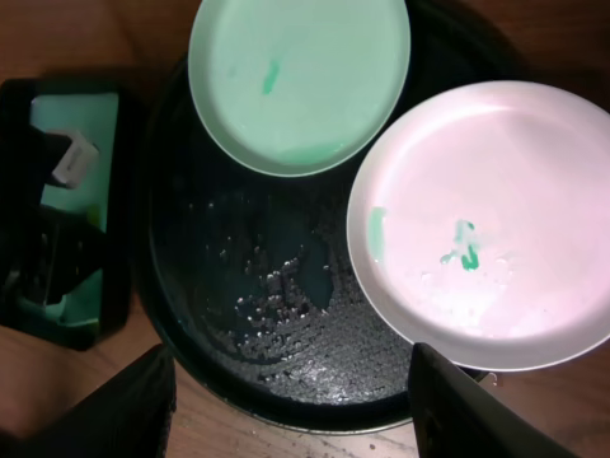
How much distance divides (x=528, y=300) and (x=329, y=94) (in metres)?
0.21

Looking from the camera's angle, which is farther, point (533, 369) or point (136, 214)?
point (136, 214)

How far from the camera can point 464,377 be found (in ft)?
0.25

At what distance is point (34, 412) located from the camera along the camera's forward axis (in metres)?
0.47

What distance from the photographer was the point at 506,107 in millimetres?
275

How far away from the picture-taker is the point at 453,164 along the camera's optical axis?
0.962 ft

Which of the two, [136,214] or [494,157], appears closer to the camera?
[494,157]

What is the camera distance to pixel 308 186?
34.7 centimetres

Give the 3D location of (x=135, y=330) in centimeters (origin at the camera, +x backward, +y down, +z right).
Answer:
(-41.6, 10.4, -17.5)

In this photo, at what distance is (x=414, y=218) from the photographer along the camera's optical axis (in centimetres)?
30.8

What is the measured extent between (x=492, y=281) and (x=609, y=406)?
10.8cm

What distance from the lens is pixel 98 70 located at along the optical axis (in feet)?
1.42

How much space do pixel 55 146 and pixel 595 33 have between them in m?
0.39

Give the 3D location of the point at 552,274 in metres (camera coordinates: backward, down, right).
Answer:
(-0.273, 0.029, 0.160)

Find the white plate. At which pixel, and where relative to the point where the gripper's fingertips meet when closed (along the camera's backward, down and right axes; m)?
[519, 229], offset (-0.186, -0.034, 0.147)

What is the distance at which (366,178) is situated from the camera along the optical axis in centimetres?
31.2

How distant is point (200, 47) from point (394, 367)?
311 millimetres
